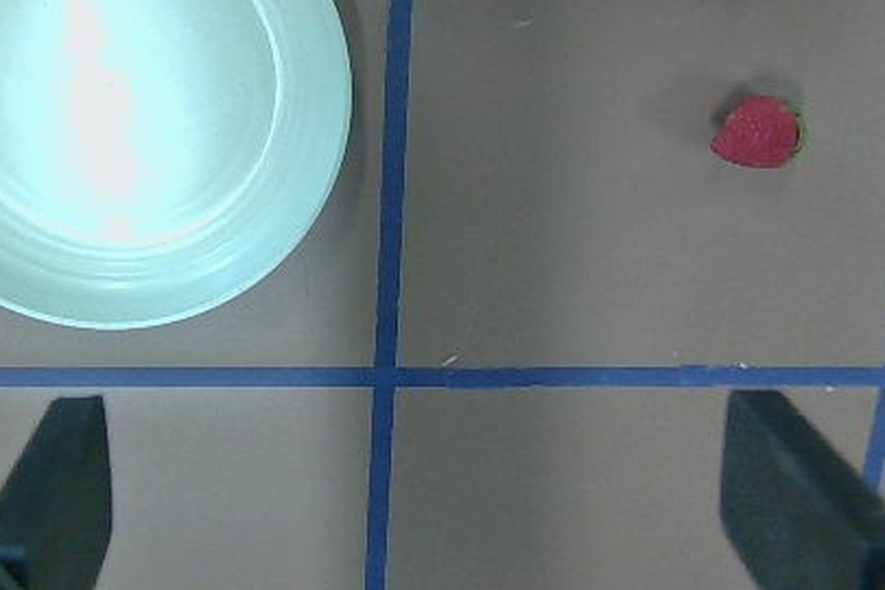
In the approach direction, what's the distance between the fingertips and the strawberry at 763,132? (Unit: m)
Roughly 0.259 m.
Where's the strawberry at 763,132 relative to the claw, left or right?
Right.
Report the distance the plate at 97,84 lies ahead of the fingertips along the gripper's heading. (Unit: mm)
Roughly 262 mm.
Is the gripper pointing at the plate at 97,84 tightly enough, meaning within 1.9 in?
No.
